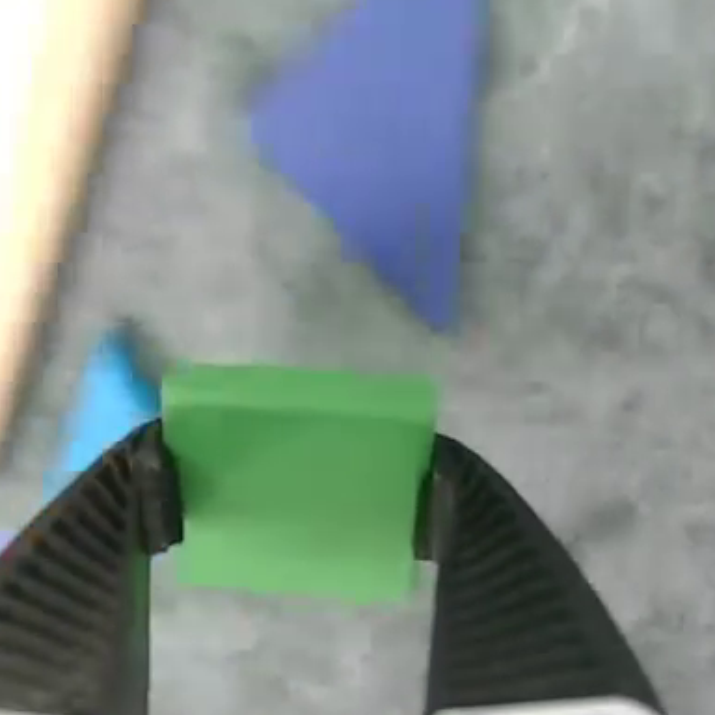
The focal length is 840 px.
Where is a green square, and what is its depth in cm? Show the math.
Location: (296, 436)
Edge pixels: (180, 477), (427, 490)
Span in pixels = sqrt((427 - 180)^2 + (490 - 477)^2) = 247 px
Actual span: about 3.6 cm
Distance from the camera = focal length * actual span / span in pixels = 840 * 3.6 / 247 = 12.2 cm
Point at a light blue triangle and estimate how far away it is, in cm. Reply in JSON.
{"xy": [103, 406], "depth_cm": 14.3}
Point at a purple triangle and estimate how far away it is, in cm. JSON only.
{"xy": [395, 155], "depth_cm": 12.7}
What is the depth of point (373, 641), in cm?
17.3
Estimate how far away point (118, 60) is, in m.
0.13
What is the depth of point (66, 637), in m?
0.08
